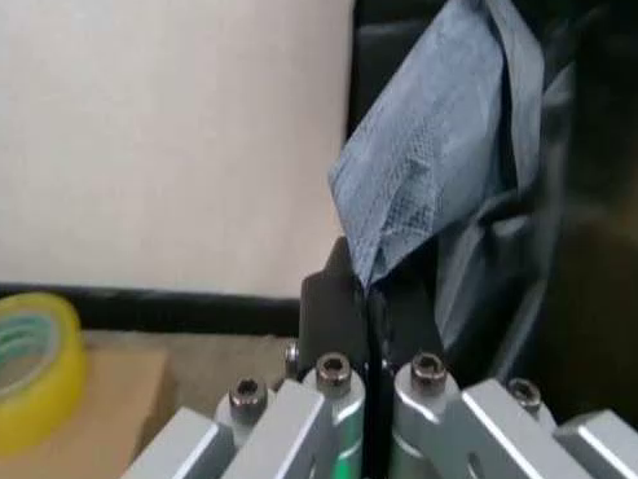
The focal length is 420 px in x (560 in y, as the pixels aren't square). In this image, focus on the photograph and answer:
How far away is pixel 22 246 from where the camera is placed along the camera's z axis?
503 millimetres

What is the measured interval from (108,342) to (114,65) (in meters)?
0.270

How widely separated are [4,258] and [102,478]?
0.915 feet

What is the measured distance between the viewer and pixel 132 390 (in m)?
0.431

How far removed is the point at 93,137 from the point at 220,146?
13.5cm

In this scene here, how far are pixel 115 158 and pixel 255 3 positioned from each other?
0.200 meters

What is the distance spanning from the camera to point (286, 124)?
0.447 metres

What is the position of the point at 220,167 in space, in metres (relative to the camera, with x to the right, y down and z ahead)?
(-0.108, -0.059, 0.466)

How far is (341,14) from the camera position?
0.403 m

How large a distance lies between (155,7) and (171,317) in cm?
28.7

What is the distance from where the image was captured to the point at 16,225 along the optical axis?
0.491 meters

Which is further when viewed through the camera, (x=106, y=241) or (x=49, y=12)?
(x=106, y=241)

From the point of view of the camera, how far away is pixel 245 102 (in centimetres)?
43.7

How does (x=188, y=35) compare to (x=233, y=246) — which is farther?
(x=233, y=246)

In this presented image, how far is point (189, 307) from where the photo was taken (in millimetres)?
542

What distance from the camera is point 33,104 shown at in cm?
43.1

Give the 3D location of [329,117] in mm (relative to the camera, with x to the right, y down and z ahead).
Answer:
(12, -95, 445)

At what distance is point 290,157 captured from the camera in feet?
1.518

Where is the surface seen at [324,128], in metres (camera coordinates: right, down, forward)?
(0.006, -0.087, 0.450)

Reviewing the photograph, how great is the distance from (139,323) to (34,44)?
0.268m

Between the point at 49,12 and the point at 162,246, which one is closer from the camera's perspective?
the point at 49,12
